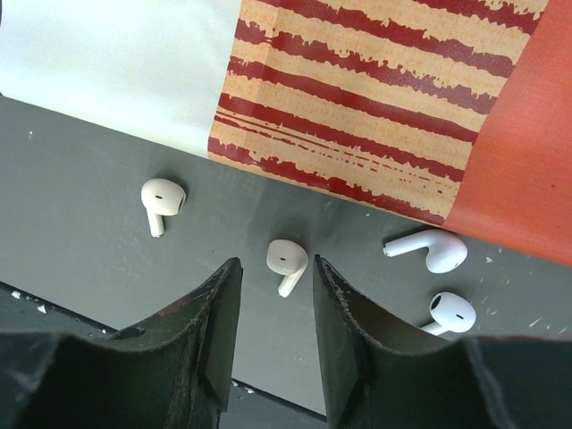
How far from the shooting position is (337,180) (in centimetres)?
12.8

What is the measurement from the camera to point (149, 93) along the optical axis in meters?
0.132

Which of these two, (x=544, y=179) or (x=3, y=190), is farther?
(x=3, y=190)

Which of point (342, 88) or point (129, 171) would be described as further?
point (129, 171)

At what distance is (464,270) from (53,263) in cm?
20.8

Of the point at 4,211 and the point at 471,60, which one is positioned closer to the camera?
the point at 471,60

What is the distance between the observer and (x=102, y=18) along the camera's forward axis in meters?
0.126

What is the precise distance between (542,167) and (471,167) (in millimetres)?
24

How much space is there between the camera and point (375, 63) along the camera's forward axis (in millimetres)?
116

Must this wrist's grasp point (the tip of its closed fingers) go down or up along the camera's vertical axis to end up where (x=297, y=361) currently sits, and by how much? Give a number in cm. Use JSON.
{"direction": "down", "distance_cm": 5.9}

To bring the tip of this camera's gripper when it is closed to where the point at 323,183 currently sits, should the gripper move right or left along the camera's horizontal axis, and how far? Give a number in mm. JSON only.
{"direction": "right", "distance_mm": 18}

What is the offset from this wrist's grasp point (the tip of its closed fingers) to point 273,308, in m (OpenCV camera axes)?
(-0.002, 0.026, 0.029)

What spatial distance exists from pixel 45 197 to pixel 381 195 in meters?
0.159

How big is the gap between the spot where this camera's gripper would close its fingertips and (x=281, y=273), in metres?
0.006

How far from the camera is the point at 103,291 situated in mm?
193

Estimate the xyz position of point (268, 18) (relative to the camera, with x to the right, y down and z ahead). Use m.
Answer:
(-0.006, -0.066, 0.116)

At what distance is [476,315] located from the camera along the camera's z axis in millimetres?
160

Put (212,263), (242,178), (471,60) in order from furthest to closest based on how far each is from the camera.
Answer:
(212,263) → (242,178) → (471,60)

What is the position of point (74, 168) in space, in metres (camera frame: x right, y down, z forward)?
(-0.097, -0.023, 0.160)

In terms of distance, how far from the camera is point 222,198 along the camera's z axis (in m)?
0.155

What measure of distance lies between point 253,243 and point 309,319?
0.050 metres

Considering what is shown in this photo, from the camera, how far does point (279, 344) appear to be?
0.621 ft

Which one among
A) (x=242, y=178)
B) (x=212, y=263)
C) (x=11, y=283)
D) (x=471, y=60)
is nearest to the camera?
(x=471, y=60)

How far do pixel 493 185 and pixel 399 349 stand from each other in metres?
0.090

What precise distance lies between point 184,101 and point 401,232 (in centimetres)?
10.2

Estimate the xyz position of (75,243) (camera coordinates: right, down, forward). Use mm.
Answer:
(-109, 14, 180)

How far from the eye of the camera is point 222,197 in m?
0.155
